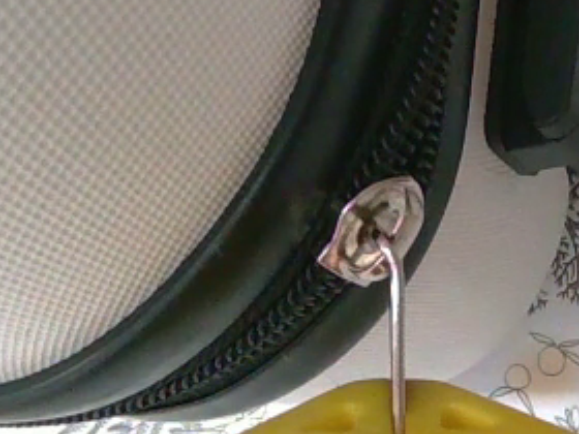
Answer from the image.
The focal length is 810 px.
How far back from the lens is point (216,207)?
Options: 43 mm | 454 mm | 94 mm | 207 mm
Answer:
94 mm
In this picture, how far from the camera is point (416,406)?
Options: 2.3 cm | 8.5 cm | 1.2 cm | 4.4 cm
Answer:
8.5 cm
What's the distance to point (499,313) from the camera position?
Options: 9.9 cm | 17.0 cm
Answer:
17.0 cm
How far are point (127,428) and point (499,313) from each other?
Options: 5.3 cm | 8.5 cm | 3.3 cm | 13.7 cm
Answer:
13.7 cm
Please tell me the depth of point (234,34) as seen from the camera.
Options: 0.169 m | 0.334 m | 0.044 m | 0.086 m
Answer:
0.086 m
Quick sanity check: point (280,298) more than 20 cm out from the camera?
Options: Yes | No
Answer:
No
